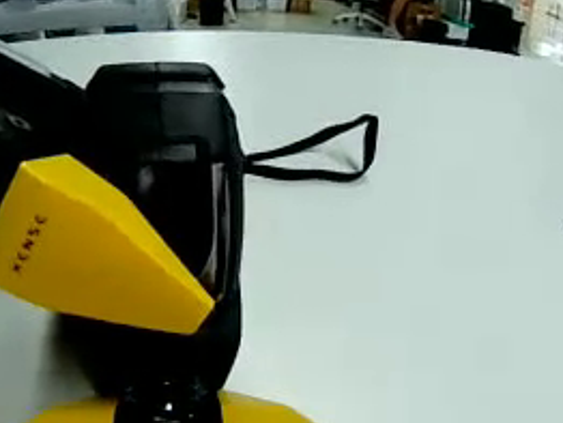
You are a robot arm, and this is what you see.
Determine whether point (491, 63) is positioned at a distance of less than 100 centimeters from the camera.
yes
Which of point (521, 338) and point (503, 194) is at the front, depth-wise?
Point (521, 338) is the nearer one.
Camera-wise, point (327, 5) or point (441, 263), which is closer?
Point (441, 263) sits closer.
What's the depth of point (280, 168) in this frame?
Close to 25 centimeters.
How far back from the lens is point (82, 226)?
Point (82, 226) sits about 8 centimeters away.
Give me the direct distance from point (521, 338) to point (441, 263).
Looks like 5 centimeters.
